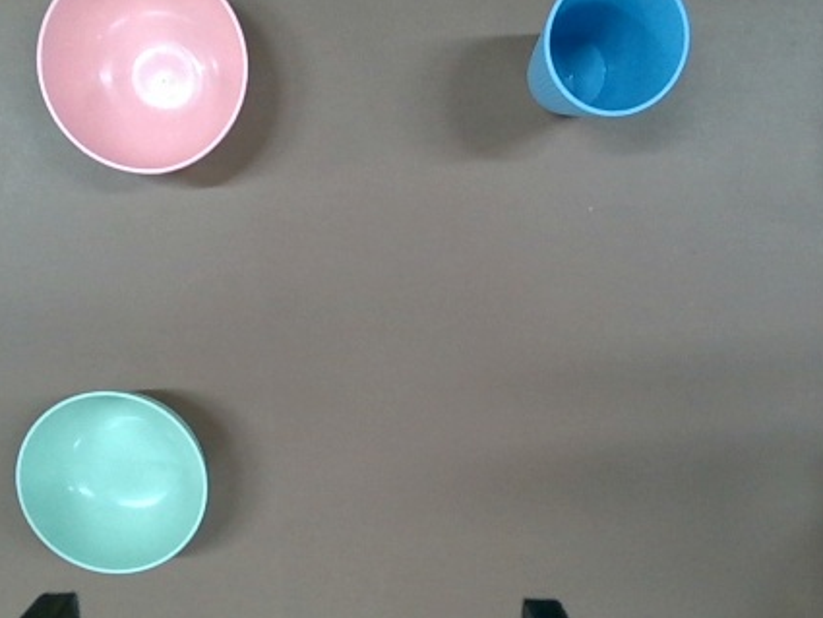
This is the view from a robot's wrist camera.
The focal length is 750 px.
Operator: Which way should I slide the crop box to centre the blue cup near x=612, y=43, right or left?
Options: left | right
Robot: right
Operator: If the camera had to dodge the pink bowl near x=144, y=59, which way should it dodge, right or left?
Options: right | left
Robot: right
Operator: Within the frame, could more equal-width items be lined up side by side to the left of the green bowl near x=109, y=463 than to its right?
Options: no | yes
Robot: no
